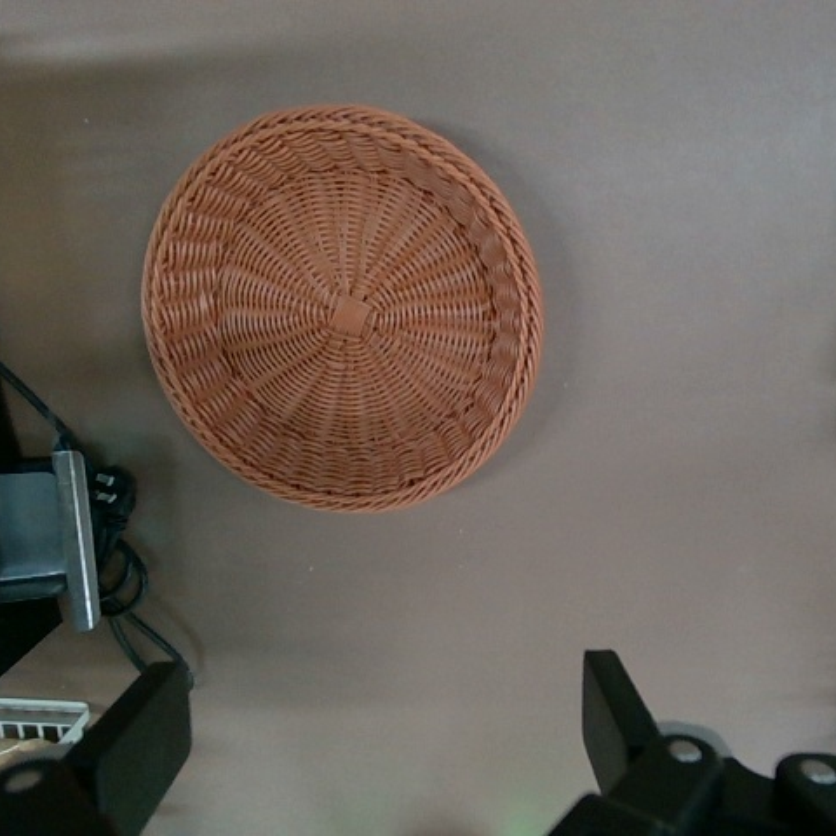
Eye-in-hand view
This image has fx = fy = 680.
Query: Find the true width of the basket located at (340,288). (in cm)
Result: 28.8 centimetres
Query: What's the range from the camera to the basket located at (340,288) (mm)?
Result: About 524 millimetres from the camera.
